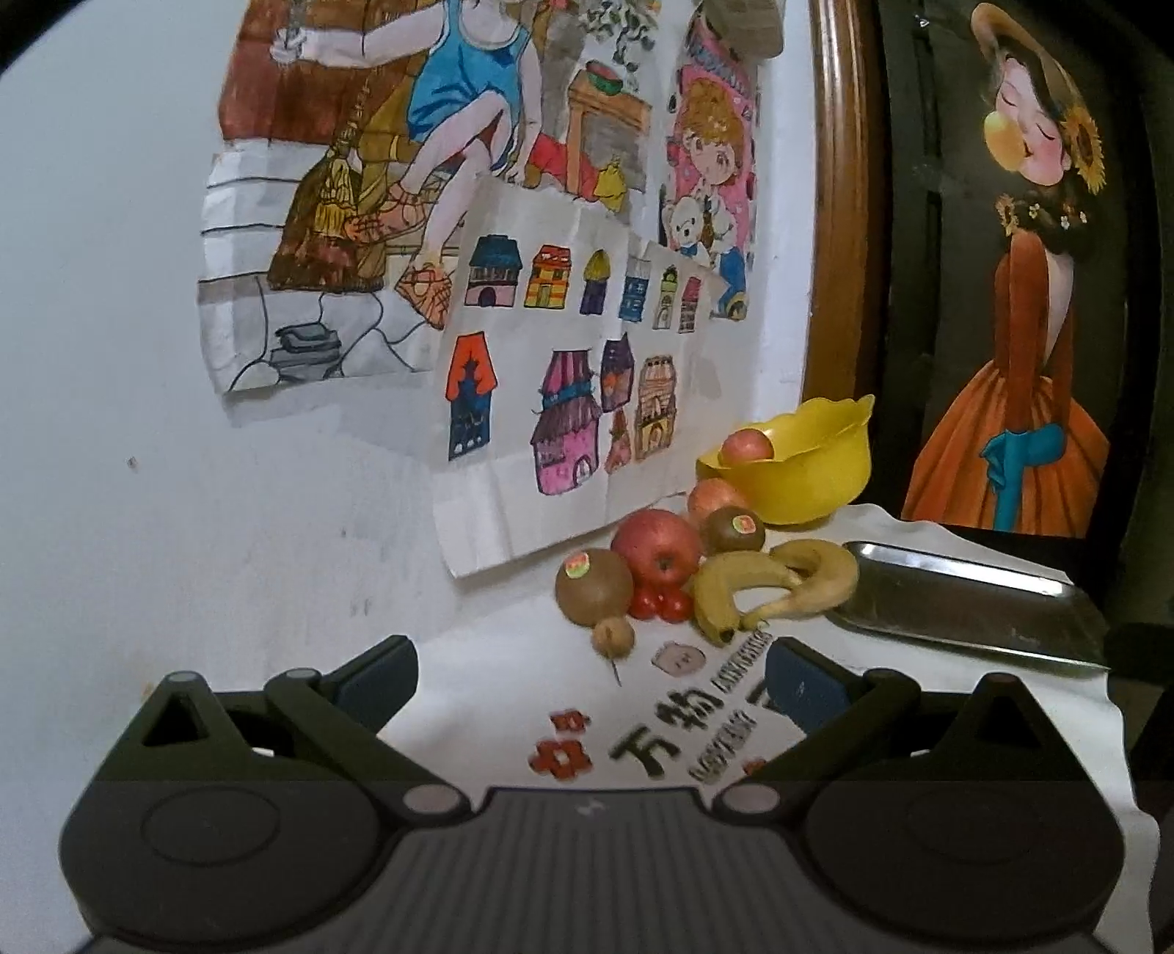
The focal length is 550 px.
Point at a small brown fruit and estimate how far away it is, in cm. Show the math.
Pixel: (593, 584)
Opposite edges: (555, 599), (630, 573)
Apparent size = √((630 - 555)² + (599 - 573)²) = 79 px
Real size ≈ 5.8 cm
Depth = focal length · real size / apparent size = 550 · 5.8 / 79 = 40.4 cm
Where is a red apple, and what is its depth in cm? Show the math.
Pixel: (658, 544)
Opposite edges: (628, 516), (688, 577)
Apparent size = √((688 - 628)² + (577 - 516)²) = 86 px
Real size ≈ 6.9 cm
Depth = focal length · real size / apparent size = 550 · 6.9 / 86 = 44.1 cm
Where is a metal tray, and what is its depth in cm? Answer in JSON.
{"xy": [910, 594], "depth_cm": 46.1}
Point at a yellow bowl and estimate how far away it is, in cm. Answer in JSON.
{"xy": [821, 465], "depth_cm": 53.2}
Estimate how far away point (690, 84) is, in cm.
44.1
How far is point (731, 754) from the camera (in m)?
0.27
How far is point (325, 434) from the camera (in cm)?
26.5
